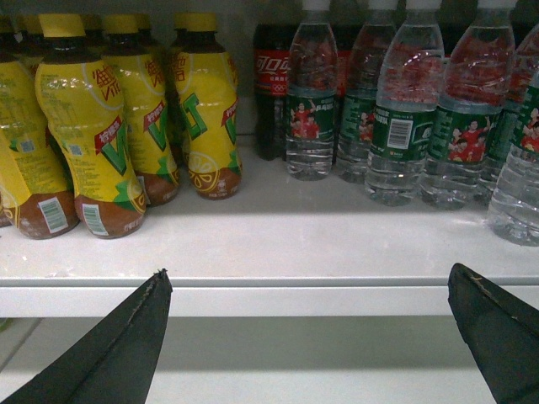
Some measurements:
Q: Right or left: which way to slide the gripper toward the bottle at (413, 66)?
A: right
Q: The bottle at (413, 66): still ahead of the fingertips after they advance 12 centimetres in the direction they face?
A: yes
